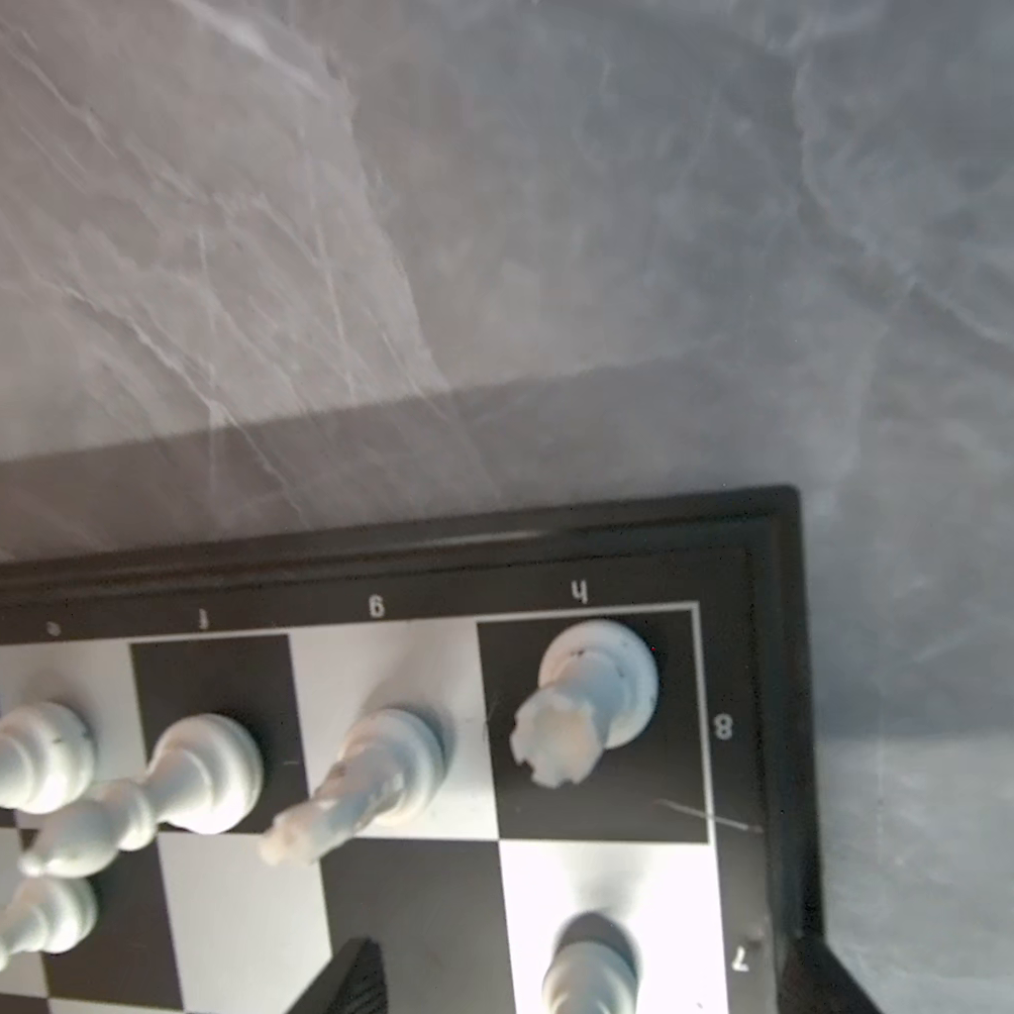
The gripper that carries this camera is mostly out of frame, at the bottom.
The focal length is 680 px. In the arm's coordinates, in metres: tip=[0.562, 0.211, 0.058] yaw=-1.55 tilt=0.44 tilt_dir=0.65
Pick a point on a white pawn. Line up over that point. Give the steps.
White pawn: at (584, 1011)
Spot straight below the gripper: (602, 901)
Error right in the picture ≈ 0.000 m
Error up in the picture ≈ -0.011 m
Picture right, in the arm's axes = (cos(yaw), sin(yaw)) = (cos(-1.55), sin(-1.55)) = (0.021, -1.000)
Picture up, in the arm's axes = (-sin(yaw), cos(yaw)) = (1.000, 0.021)
Move = error right * picture right + error up * picture up = 0.000 * (0.021, -1.000) + (-0.011) * (1.000, 0.021) = (-0.011, 0.000) m
Target = tip + move = (0.562, 0.211) + (-0.011, 0.000) = (0.551, 0.211) m
Distance to move = sqrt((-0.011)^2 + 0.000^2) = 0.011 m
Lined up before moving (within 0.02 m)? 0.011 < 0.02, so yes
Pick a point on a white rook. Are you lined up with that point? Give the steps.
White rook: at (589, 701)
Spot straight below the gripper: (602, 901)
Error right in the picture ≈ 0.004 m
Error up in the picture ≈ 0.039 m
Picture right, in the arm's axes = (cos(yaw), sin(yaw)) = (cos(-1.55), sin(-1.55)) = (0.021, -1.000)
Picture up, in the arm's axes = (-sin(yaw), cos(yaw)) = (1.000, 0.021)
Move = error right * picture right + error up * picture up = 0.004 * (0.021, -1.000) + 0.039 * (1.000, 0.021) = (0.039, -0.003) m
Target = tip + move = (0.562, 0.211) + (0.039, -0.003) = (0.601, 0.208) m
Distance to move = sqrt(0.039^2 + (-0.003)^2) = 0.039 m
Lined up (within 0.02 m)? 0.039 >= 0.02, so no
